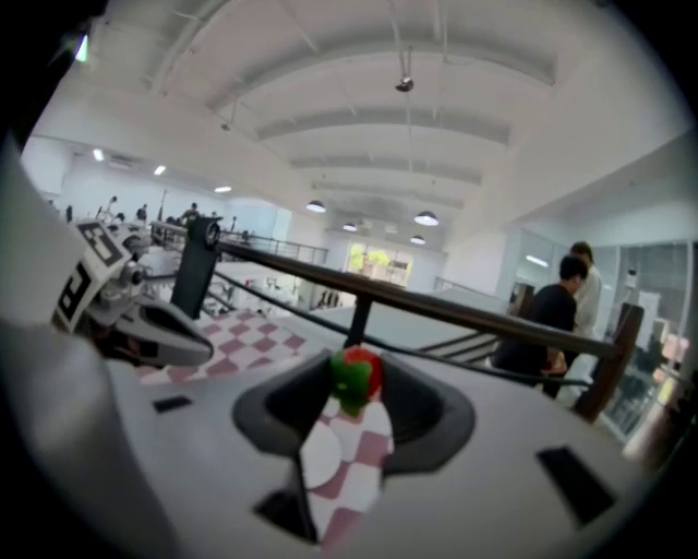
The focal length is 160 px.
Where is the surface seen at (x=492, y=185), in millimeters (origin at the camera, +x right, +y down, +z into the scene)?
(2996, -1933, 2613)

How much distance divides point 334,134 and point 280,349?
4.52 meters

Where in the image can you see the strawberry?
(357,380)

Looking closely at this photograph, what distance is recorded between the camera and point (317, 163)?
14.944 feet

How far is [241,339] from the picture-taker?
50.7cm

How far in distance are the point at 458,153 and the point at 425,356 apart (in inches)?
164.31

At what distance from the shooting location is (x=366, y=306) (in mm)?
619

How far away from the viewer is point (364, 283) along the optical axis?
0.62m

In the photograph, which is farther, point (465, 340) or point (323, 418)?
point (465, 340)

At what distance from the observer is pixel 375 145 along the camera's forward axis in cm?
336.3

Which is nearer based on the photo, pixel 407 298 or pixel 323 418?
pixel 323 418

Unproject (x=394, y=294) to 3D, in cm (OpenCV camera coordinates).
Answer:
(15.0, 6.8, 57.6)

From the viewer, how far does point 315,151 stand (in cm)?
405.7

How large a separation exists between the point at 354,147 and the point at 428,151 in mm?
1822

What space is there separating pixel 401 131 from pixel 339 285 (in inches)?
147.75

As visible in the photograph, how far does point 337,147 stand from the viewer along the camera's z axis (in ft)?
12.36

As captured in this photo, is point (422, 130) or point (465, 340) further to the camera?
point (422, 130)

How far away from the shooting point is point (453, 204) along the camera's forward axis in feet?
15.14
